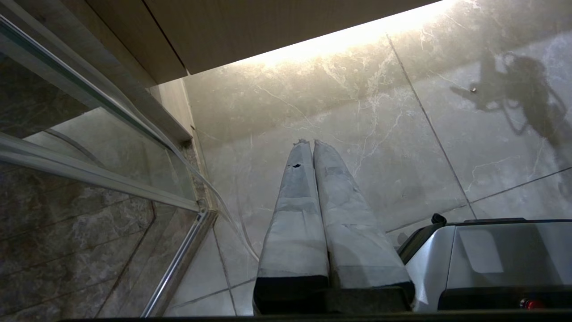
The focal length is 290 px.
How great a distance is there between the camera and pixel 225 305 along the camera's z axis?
1.944ft

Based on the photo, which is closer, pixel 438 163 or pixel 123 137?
pixel 123 137

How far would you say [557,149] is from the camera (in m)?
0.669

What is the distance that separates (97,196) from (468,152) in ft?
2.780

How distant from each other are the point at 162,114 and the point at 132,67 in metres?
0.108

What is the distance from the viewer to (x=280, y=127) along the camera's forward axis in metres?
0.695

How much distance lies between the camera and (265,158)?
67.8cm

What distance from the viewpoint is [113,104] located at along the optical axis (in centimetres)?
37.5

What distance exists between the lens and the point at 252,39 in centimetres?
46.8

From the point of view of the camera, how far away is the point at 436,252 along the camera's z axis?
1.313ft

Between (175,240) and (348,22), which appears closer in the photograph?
(348,22)

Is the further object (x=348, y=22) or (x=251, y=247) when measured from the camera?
(x=251, y=247)

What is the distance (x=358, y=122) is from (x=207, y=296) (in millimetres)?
516

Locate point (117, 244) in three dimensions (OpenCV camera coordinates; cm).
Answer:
(-34.0, 15.1, 59.2)

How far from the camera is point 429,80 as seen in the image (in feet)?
2.353

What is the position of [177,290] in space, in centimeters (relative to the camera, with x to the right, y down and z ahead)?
(-21.9, 24.8, 59.8)

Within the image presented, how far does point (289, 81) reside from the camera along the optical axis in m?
0.724

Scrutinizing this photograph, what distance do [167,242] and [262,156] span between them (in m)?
0.272

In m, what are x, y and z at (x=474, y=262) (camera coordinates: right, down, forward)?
(0.265, 0.126, 0.396)

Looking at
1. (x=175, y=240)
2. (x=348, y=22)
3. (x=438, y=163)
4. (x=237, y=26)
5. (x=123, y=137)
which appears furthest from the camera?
(x=438, y=163)

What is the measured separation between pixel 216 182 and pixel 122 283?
0.887 ft

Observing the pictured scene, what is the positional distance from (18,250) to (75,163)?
0.513 meters

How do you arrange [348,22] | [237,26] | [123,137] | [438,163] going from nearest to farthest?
[123,137] < [237,26] < [348,22] < [438,163]
